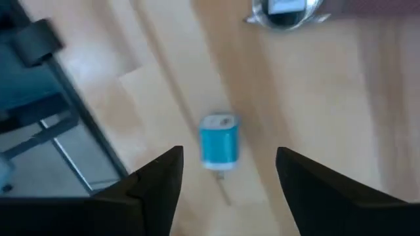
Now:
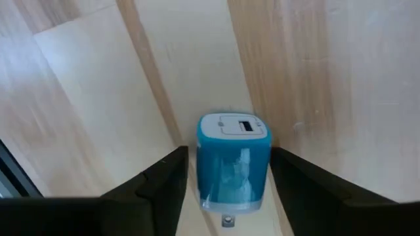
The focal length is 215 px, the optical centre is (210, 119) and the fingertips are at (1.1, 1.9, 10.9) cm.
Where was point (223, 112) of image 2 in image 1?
[215, 113]
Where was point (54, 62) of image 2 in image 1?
[128, 91]
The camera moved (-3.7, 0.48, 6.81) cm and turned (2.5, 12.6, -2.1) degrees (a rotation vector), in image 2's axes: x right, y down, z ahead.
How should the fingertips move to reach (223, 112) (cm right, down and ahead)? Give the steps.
Match in image 1: (215, 113)
Lens distortion: small
With the camera's turn undone = (215, 113) rotated by (-2.5, -12.6, 2.1) degrees = (167, 122)
Shift in x = 167 - 223 = -56 px
Pixels from centre = 167 - 210 = -43 px
Depth = (focal length * move right - pixels from centre * move ahead) / shift = (215 * (-3.7) - (-43) * 6.81) / (-56) = (-795.5 - (-292.83)) / (-56) = -502.67 / (-56) = 9.0 cm
Right of the camera = (x - centre x) * depth / focal length = (223 - 210) * 9.0 / 215 = 0.5 cm
Down from the camera = (y - centre y) * depth / focal length = (112 - 119) * 9.0 / 215 = -0.3 cm
From the fingertips = (right, down, depth) - fingertips = (0.5, -0.3, 9.0) - (1.1, 1.9, 10.9) = (-0.6, -2.2, -1.9) cm
Between the fingers? no
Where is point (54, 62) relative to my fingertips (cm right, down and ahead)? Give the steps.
Match in image 1: (128, 91)
Lens distortion: small
With the camera's turn undone = (128, 91) rotated by (-2.5, -12.6, 2.1) degrees = (70, 94)
Shift in y = 94 - 62 = 32 px
Pixels from centre = 94 - 119 = -25 px
Depth = (focal length * move down - pixels from centre * move ahead) / shift = (215 * 0.48 - (-25) * 6.81) / 32 = (103.2 - (-170.25)) / 32 = 273.45 / 32 = 8.5 cm
Right of the camera = (x - centre x) * depth / focal length = (54 - 210) * 8.5 / 215 = -6.2 cm
Down from the camera = (y - centre y) * depth / focal length = (62 - 119) * 8.5 / 215 = -2.3 cm
From the fingertips = (right, down, depth) - fingertips = (-6.2, -2.3, 8.5) - (1.1, 1.9, 10.9) = (-7.3, -4.2, -2.4) cm
Between the fingers? no
